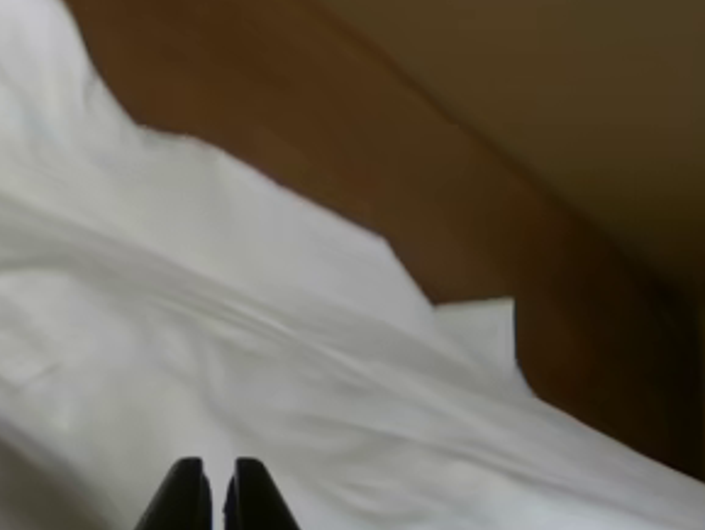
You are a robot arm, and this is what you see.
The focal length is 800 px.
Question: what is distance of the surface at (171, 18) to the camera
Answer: 22.0 in.

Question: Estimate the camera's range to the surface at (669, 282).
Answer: Roughly 42.4 in.

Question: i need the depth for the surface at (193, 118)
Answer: The surface at (193, 118) sits about 22.0 in away.

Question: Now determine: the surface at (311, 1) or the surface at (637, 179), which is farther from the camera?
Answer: The surface at (637, 179) is further.

